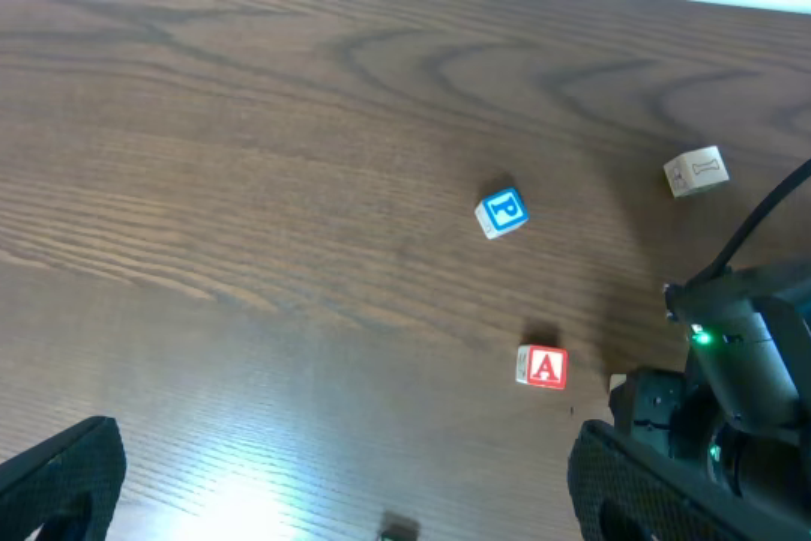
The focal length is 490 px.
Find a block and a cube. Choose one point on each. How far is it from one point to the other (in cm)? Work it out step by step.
Block: pixel (696, 173), depth ≈ 39.0 cm
Cube: pixel (542, 361), depth ≈ 37.6 cm
Difference in the image plane ≈ 19.8 cm
Depth difference = 39.0 - 37.6 = 1.4 cm
Total distance = √(difference in the image plane² + depth difference²) = √(19.8² + 1.4²) = 19.8 cm
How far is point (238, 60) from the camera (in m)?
0.47
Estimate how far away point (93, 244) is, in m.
0.45
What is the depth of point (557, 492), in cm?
38.9
